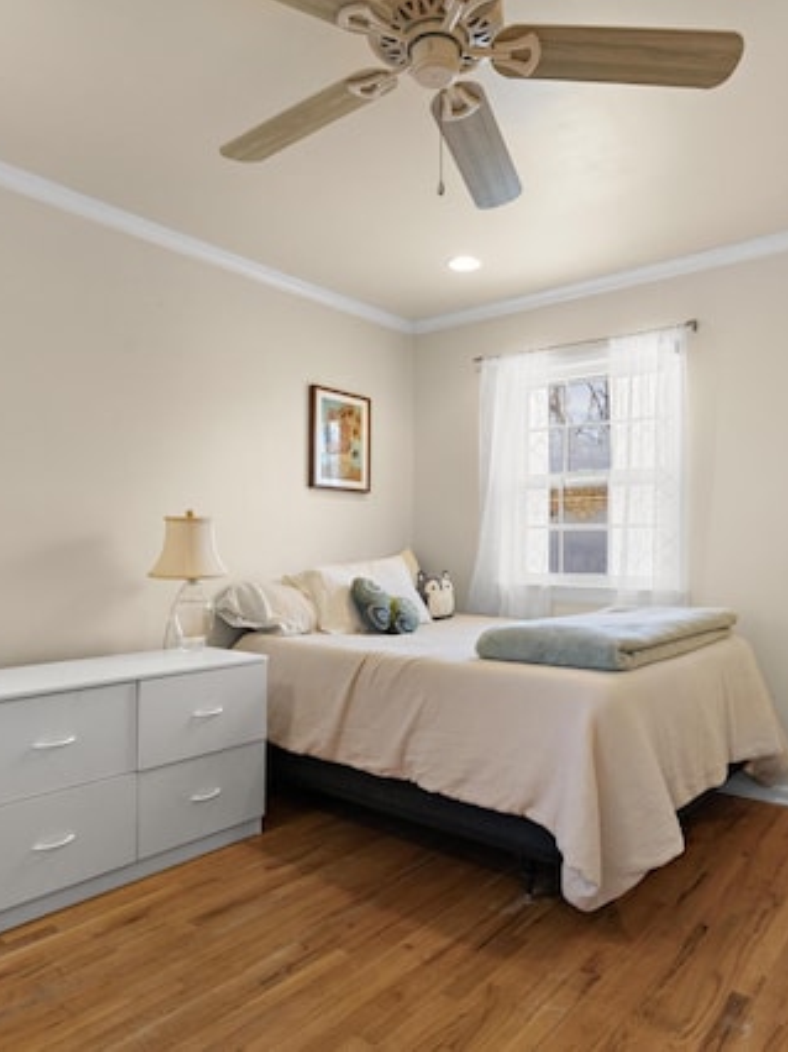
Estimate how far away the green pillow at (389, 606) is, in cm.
341.8
